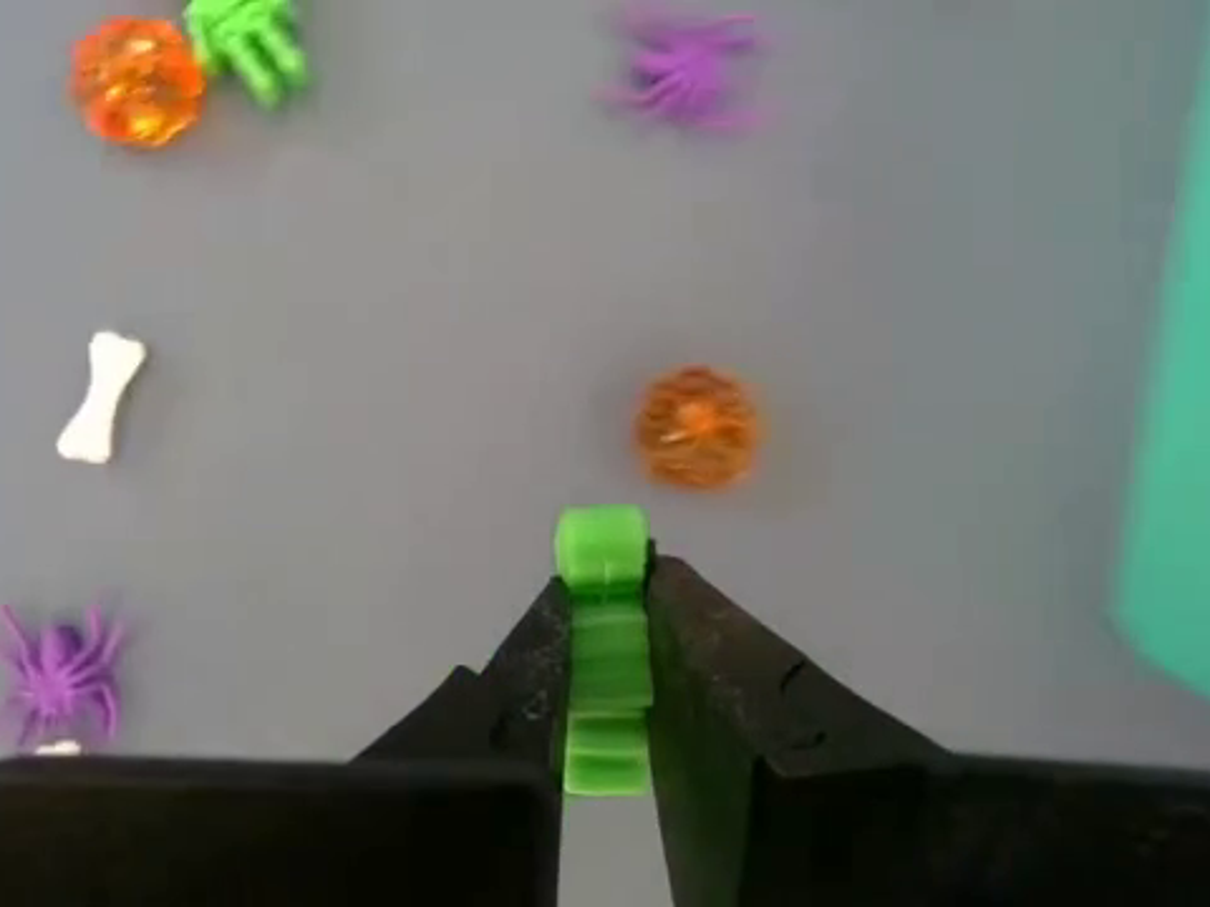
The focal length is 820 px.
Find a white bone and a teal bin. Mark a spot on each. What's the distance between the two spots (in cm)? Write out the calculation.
White bone: at (117, 353), depth: about 15.6 cm
Teal bin: at (1208, 542), depth: about 14.3 cm
Offset across the image: about 20.2 cm
Depth offset = 15.6 - 14.3 = 1.3 cm
Distance = sqrt(offset across the image^2 + depth offset^2) = sqrt(20.2^2 + 1.3^2) = 20.2 cm
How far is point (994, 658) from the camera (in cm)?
16.0
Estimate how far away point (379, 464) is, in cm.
16.0
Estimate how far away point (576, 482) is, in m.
0.160
